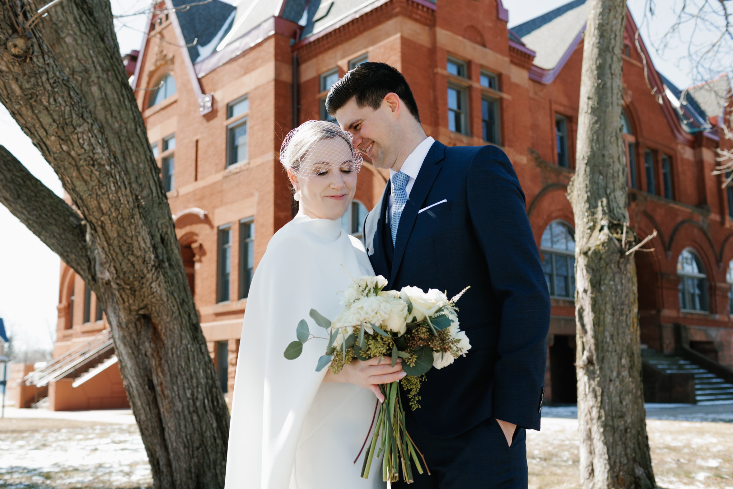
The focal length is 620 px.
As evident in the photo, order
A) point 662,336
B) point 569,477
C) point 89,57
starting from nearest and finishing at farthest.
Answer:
point 89,57 < point 569,477 < point 662,336

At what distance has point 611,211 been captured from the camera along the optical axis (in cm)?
696

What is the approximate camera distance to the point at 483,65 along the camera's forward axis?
1809 cm

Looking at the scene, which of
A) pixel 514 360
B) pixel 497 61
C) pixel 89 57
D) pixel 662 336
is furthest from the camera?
pixel 662 336

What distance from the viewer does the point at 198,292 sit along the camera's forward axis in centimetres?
2000

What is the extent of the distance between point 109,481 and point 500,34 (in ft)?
52.9

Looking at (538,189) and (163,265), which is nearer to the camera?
(163,265)

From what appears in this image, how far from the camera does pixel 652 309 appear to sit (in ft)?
75.8

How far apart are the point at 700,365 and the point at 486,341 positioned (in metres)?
23.1

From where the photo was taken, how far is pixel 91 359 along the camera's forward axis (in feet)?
70.8

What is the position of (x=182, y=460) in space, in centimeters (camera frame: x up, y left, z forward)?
(-188, 160, 542)

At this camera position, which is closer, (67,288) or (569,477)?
(569,477)

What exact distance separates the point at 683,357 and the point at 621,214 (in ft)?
61.6

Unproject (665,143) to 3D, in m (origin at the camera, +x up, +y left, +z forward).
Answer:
(4.08, -12.08, 24.99)

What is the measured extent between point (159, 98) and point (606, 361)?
20653 mm

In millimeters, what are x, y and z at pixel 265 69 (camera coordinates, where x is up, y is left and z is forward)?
(5159, 2981, 18342)

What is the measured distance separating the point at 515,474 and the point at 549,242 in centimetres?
1827

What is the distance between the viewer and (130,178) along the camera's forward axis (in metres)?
5.08

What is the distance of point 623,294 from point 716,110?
2664 centimetres

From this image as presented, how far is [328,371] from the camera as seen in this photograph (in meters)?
2.67

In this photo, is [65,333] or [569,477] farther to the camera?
[65,333]

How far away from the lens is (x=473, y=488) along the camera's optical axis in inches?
94.0

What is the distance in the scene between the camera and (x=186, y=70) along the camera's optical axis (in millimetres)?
21382
